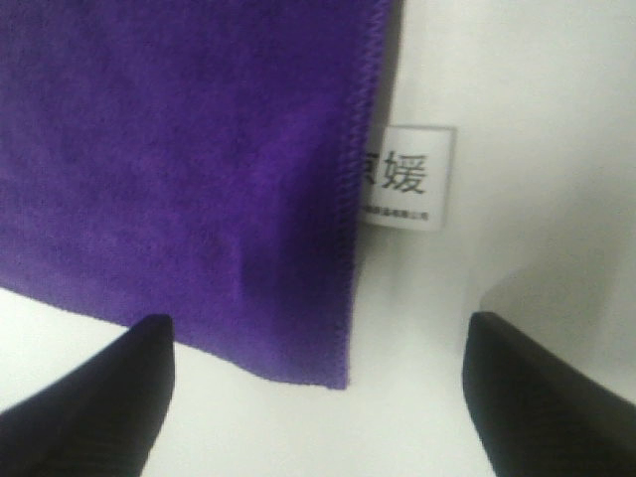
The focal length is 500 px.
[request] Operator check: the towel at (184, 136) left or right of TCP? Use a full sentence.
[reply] Relative to the gripper, the towel at (184, 136) is on the left.
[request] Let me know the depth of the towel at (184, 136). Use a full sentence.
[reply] The towel at (184, 136) sits 127 millimetres from the camera.
